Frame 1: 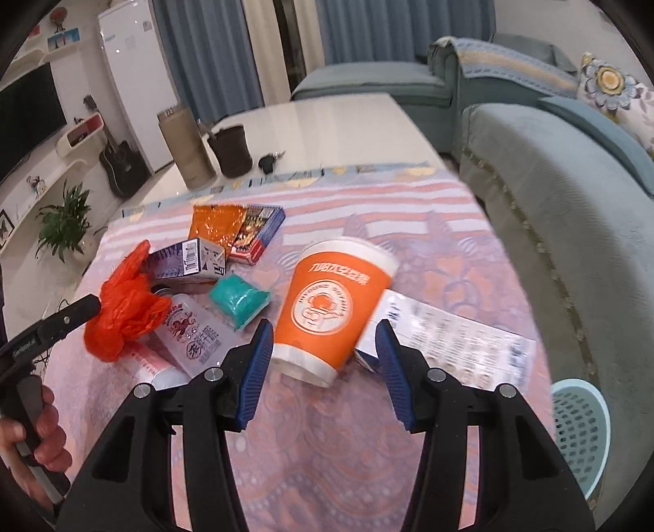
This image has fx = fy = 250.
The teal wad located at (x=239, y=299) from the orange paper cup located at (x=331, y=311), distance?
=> 9.6 cm.
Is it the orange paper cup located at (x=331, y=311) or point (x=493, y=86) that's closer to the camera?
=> The orange paper cup located at (x=331, y=311).
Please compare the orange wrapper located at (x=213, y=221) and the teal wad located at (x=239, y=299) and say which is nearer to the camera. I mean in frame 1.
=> The teal wad.
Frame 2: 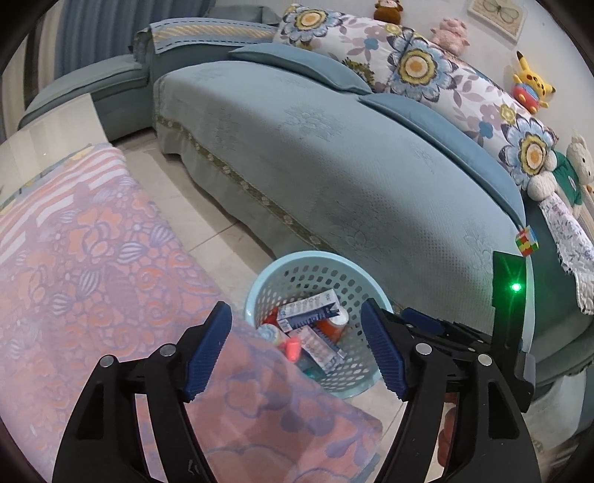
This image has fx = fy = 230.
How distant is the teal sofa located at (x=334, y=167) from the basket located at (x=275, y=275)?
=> 22.0 cm.
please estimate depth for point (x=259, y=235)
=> 66.1 cm.
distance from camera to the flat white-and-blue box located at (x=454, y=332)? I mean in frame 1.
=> 16.0 cm.
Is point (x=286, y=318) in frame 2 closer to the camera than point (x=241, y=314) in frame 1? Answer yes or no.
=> No.
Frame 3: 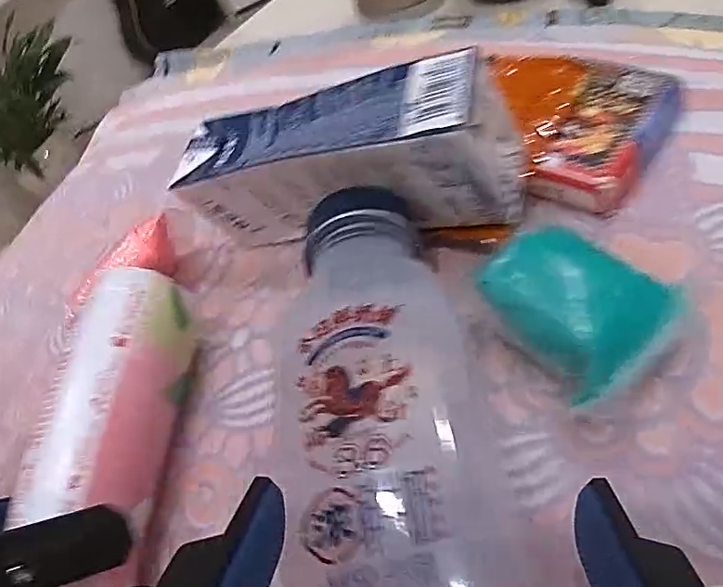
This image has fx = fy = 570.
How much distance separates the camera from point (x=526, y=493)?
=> 14.5 cm.
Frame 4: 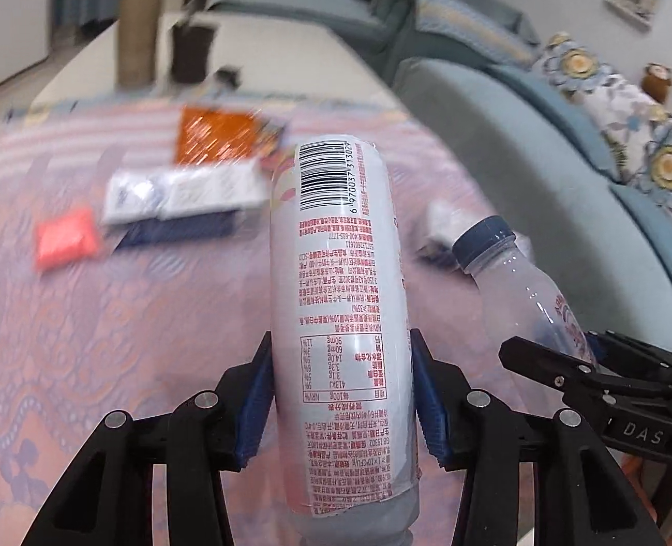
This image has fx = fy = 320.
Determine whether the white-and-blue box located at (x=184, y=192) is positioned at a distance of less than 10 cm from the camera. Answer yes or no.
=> No.
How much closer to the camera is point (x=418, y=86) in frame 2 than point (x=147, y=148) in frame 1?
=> 90.9 cm.
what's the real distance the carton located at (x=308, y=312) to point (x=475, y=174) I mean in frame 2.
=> 61.7 cm.
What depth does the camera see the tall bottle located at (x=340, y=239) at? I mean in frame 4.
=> 10.0 cm.
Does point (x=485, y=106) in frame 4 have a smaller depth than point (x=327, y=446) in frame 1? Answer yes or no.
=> No.
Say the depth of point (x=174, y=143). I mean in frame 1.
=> 37.3 cm.
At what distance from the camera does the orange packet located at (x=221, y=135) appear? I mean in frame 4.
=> 28.7 cm.
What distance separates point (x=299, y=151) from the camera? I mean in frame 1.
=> 48.2 cm.
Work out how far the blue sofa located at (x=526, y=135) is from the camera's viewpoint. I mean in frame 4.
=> 66.8 cm.
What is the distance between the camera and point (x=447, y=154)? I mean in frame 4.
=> 45.2 cm.
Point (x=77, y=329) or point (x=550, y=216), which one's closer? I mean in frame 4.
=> Point (x=77, y=329).
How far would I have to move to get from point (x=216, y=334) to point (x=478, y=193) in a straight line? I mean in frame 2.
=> 66.1 cm.
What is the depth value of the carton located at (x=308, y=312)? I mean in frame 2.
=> 45.5 cm.
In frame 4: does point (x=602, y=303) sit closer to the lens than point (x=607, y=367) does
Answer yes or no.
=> No.
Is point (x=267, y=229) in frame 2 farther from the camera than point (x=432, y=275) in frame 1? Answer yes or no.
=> Yes.
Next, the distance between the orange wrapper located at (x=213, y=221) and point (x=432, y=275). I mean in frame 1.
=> 26.7 cm.
